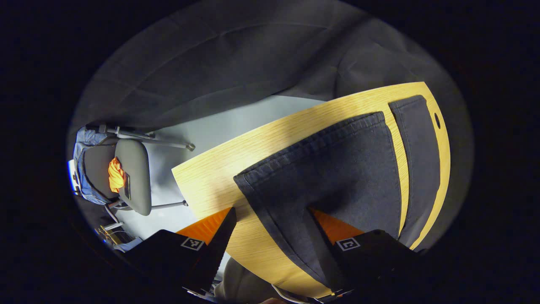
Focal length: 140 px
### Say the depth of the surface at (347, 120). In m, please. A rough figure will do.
About 0.14 m.

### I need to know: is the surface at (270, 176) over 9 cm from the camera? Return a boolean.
True

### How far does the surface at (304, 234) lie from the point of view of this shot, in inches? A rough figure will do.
About 5 in.

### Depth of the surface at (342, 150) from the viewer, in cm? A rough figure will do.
About 14 cm.

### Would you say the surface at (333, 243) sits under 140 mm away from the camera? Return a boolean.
True

